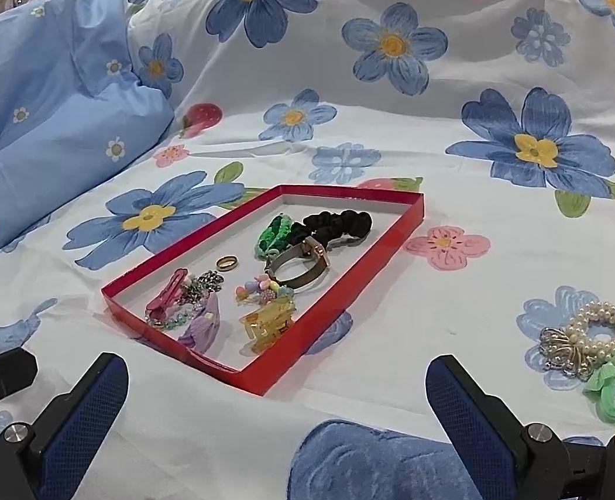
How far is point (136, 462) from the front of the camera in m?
0.14

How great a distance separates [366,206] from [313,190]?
0.262 feet

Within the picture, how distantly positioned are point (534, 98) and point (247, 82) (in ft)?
1.80

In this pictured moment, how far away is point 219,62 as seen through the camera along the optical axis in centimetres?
67.0

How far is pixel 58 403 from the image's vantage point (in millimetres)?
70

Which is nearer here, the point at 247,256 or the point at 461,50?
the point at 247,256

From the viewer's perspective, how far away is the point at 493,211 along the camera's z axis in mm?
362

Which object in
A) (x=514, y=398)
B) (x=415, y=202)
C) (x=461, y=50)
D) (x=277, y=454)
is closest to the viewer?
(x=277, y=454)

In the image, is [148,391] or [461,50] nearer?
[148,391]

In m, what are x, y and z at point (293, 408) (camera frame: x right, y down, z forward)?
(-0.006, 0.078, 0.166)

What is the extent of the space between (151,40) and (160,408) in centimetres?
87.4

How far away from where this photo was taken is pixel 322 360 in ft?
0.74

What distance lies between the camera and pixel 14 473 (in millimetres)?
43

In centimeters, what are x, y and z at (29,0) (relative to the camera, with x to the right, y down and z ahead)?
(-142.4, -134.6, 111.5)

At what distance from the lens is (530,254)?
0.29 metres

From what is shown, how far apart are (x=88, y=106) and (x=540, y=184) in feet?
2.94

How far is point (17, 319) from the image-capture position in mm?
291

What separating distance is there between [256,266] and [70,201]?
48.4 cm

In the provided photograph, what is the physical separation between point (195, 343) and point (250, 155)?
0.44 metres

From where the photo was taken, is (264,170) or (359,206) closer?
(359,206)

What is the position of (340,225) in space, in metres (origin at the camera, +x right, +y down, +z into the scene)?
(0.033, -0.025, 0.360)

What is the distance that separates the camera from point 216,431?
15.8 centimetres

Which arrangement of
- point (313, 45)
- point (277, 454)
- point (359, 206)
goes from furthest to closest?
point (313, 45)
point (359, 206)
point (277, 454)
